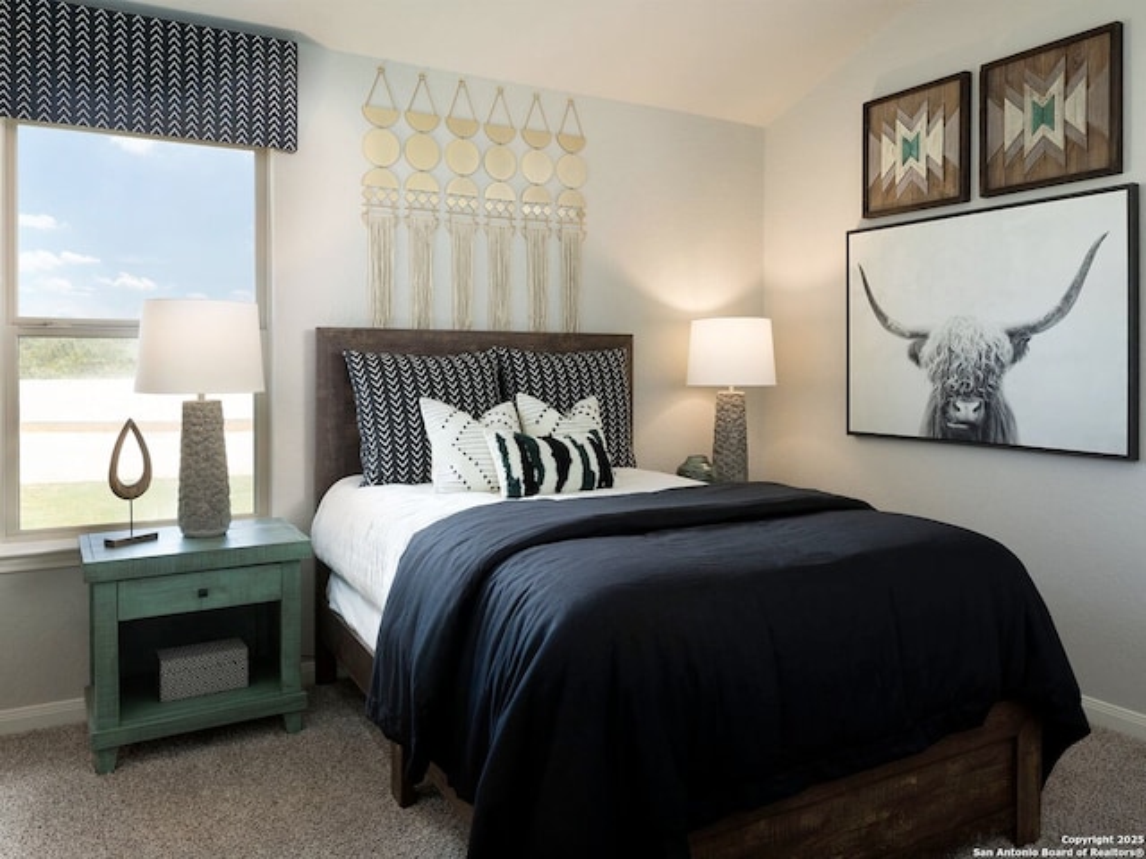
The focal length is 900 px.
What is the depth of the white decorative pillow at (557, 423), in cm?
327.5
